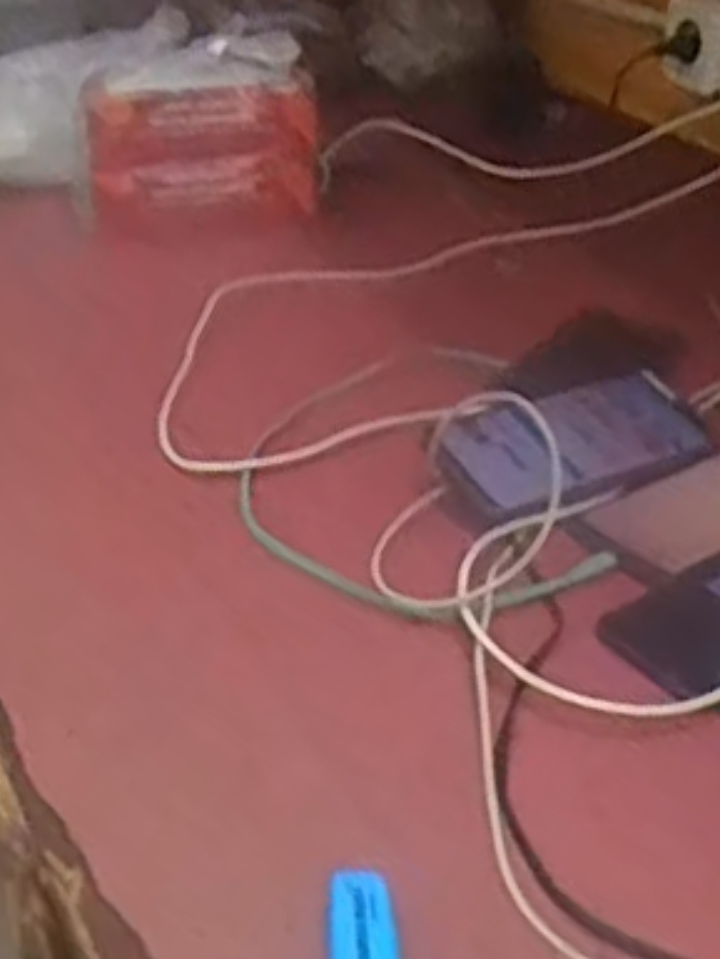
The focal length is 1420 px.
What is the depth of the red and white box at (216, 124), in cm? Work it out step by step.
Edge pixels: (82, 135), (321, 135)
Actual size ≈ 18.6 cm
Apparent size = 321 - 82 = 239 px
Distance from the camera = focal length * actual size / apparent size = 1420 * 18.6 / 239 = 110.5 cm
